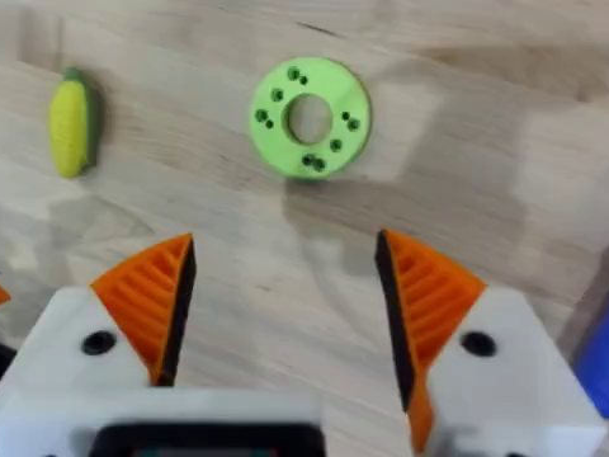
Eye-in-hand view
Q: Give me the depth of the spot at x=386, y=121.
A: roughly 0.349 m
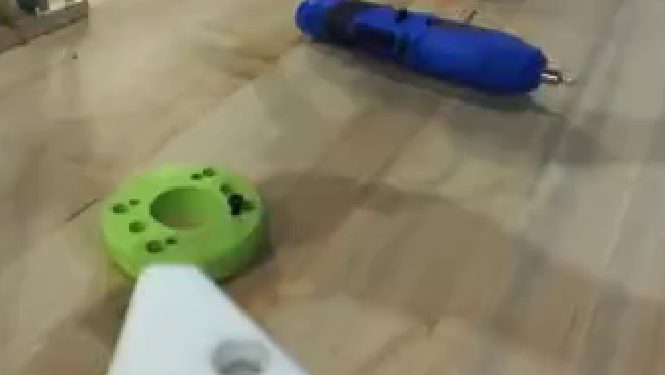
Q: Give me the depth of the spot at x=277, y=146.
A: roughly 0.502 m
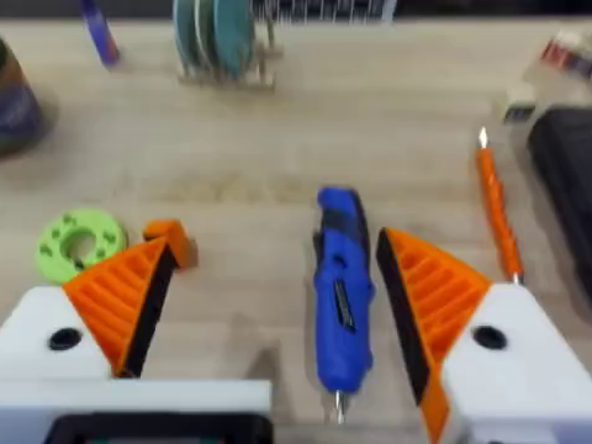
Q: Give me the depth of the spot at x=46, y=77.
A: roughly 0.599 m
